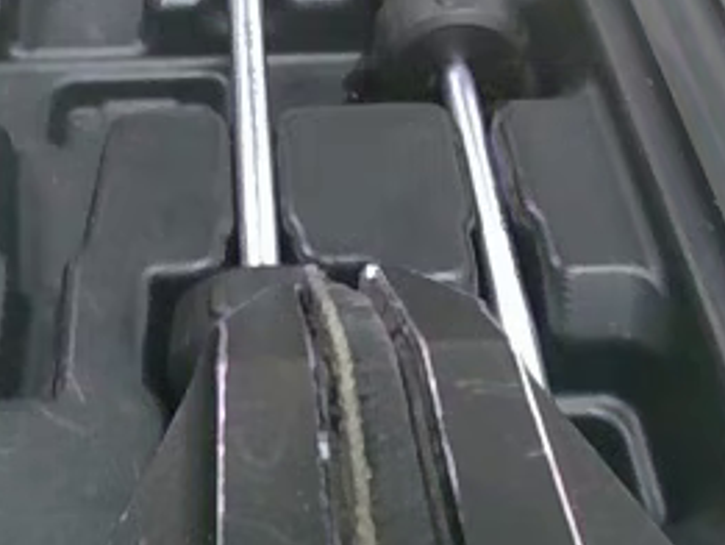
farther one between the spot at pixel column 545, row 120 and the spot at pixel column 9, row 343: The spot at pixel column 545, row 120.
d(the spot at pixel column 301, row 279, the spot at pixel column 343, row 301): 0.7 cm.
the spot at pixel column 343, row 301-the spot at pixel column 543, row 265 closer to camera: The spot at pixel column 343, row 301.
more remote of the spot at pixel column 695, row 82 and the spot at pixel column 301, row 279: The spot at pixel column 695, row 82.
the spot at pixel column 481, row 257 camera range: 12.7 cm.
